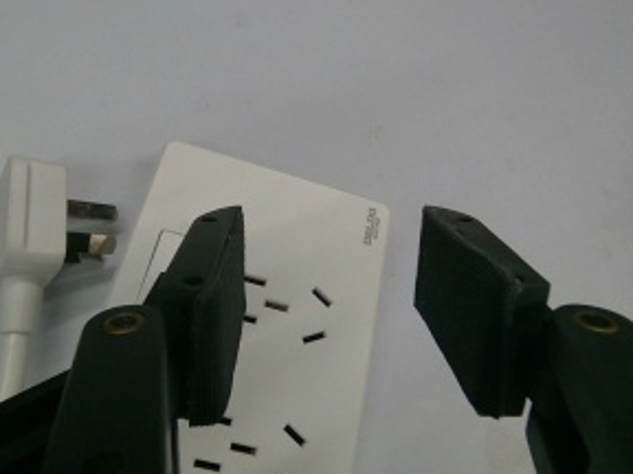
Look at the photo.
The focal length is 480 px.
Estimate the camera's range to the plug at (31, 216). Measure in centimeters. -> 13.6 cm
Estimate the camera's range to point (267, 332). Measure in centimeters. -> 15.2 cm
Estimate the camera's range to the power strip at (275, 341). Measure in centimeters. -> 15.2 cm
Estimate the camera's range to point (110, 163). Measure in centimeters. -> 18.3 cm
Estimate the camera's range to point (486, 396). Measure in centimeters. -> 8.3 cm
Estimate the camera's range to point (315, 290). Measure in centimeters. -> 16.1 cm
Which lies at a shorter distance from the camera: point (174, 172) or point (495, 398)? -> point (495, 398)
please estimate depth for point (249, 40)
Measure in centimeters. -> 22.0 cm
